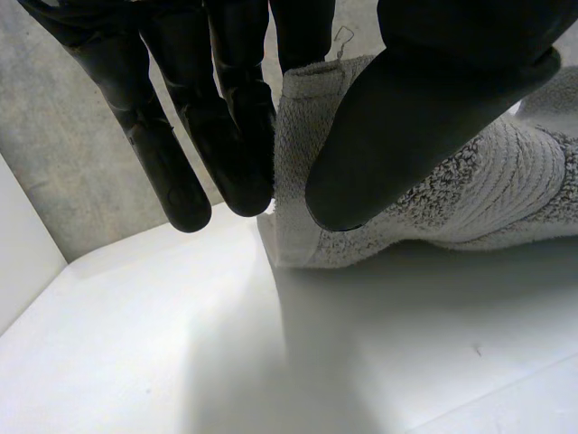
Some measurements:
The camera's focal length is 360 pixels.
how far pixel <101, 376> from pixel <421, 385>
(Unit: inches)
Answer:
9 in
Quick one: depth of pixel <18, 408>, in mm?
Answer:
277 mm
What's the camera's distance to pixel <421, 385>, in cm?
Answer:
18 cm
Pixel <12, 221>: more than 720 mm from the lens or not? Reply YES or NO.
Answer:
NO
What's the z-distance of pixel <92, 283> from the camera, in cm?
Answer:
48 cm
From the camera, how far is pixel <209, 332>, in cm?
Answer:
29 cm
